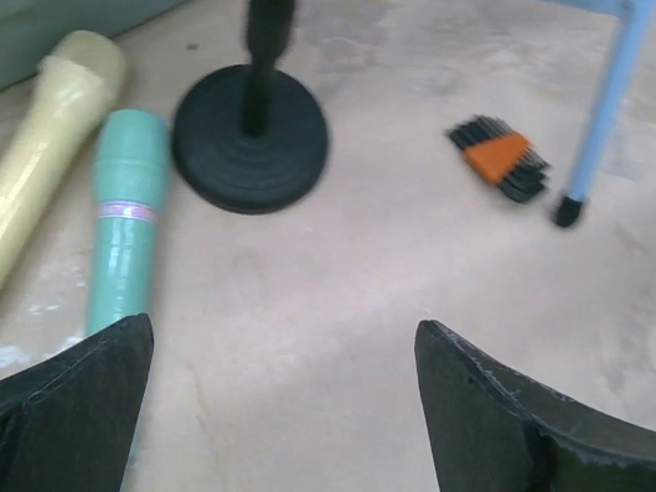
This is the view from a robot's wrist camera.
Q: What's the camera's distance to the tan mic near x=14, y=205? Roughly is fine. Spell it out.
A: Two hundred ninety-eight millimetres.
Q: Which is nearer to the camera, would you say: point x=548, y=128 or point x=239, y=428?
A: Point x=239, y=428.
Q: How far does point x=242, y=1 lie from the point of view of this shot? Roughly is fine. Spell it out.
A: Four hundred six millimetres.
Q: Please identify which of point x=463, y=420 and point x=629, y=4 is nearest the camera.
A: Point x=463, y=420.
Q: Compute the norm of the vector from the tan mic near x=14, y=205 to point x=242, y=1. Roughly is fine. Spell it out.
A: Two hundred twenty-seven millimetres.
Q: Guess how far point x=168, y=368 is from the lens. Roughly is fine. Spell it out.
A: Three hundred twenty-two millimetres.
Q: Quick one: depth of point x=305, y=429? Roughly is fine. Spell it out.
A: Three hundred twenty-nine millimetres.
